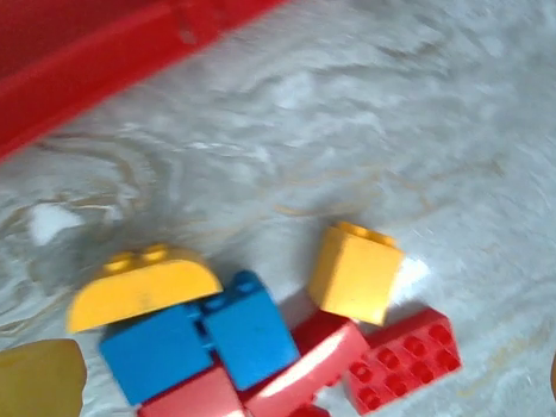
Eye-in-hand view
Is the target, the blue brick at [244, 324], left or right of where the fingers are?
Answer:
left
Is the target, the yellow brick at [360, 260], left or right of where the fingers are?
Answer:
right
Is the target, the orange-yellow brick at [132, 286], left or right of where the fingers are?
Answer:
left
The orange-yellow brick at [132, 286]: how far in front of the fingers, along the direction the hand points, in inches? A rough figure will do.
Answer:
about 4in
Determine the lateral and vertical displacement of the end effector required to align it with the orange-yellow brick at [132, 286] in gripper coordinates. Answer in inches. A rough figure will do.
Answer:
3in to the left, 2in down
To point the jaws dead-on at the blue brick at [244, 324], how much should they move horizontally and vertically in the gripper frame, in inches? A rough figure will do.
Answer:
1in to the left, 3in down
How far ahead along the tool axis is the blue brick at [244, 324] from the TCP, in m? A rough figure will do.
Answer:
about 0.09m
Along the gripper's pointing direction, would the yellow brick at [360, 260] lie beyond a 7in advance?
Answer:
nope
